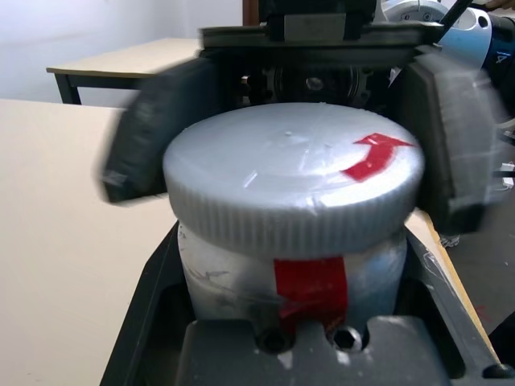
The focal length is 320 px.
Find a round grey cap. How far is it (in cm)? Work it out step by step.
Location: (282, 180)
Opposite edges: (166, 180), (419, 180)
Size in the image = 419 − 166 = 253 px
True size ≈ 5.4 cm
Depth = focal length × true size ÷ size in the image = 320 × 5.4 ÷ 253 = 6.8 cm
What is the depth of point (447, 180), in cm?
6.1
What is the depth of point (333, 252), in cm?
6.0
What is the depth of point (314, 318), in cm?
6.7
